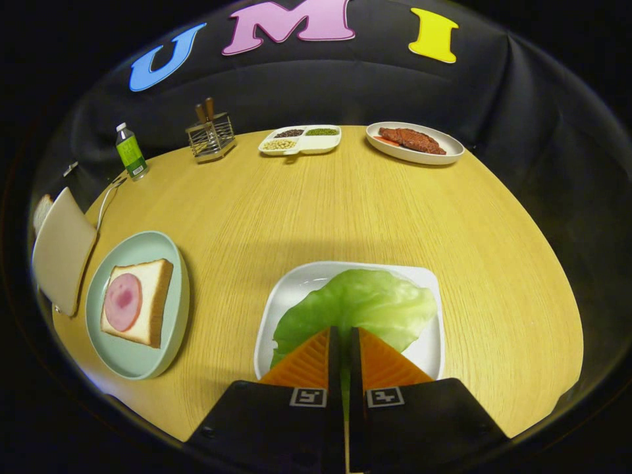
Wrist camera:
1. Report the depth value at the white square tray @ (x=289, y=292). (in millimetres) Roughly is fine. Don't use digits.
One hundred seventy-seven millimetres
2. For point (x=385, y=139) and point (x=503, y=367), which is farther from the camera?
Point (x=385, y=139)
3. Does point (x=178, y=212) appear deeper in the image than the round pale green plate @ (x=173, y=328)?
Yes
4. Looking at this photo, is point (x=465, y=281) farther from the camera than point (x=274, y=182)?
No
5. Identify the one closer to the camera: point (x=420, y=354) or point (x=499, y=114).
Point (x=420, y=354)
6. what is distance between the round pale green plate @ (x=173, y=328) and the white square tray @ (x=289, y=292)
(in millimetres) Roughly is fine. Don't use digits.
One hundred twelve millimetres
